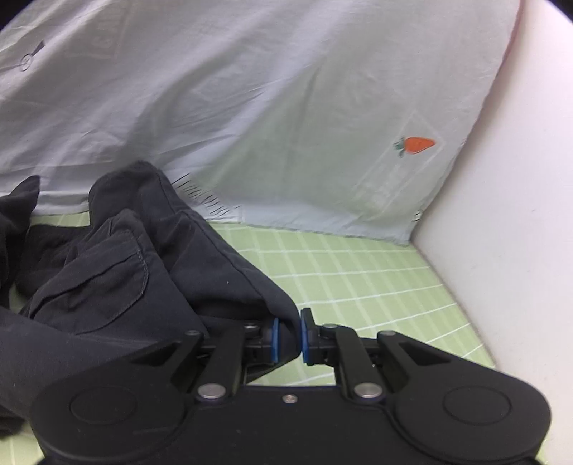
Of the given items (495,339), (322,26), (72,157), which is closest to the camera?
(322,26)

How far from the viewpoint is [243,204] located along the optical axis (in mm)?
402

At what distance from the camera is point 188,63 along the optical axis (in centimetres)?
24.8

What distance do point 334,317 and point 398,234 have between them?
0.859 ft

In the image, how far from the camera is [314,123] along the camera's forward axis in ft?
1.073

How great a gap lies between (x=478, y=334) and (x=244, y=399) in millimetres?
474

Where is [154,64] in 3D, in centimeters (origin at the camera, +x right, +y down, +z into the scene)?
(-17.2, -22.8, 23.8)

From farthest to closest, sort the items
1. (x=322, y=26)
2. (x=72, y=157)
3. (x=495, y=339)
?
(x=495, y=339) → (x=72, y=157) → (x=322, y=26)

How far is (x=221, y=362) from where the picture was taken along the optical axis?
0.068 m

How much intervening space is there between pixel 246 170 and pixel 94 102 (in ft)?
0.823

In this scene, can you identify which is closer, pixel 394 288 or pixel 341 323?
pixel 341 323

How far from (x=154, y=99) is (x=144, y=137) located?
0.186 ft

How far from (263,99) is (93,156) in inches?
10.22

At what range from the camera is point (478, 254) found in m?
0.381

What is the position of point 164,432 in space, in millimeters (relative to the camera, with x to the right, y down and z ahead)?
(-25, 37, 39)

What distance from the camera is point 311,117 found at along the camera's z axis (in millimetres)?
320

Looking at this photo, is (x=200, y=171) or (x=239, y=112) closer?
(x=239, y=112)

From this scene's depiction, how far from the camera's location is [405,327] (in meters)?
0.337

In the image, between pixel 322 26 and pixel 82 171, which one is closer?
pixel 322 26

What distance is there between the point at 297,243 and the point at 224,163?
16.2 cm

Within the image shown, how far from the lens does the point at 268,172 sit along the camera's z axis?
1.223 feet

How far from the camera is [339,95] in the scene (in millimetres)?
300

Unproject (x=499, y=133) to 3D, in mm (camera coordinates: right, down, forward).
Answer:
(350, -195, 318)
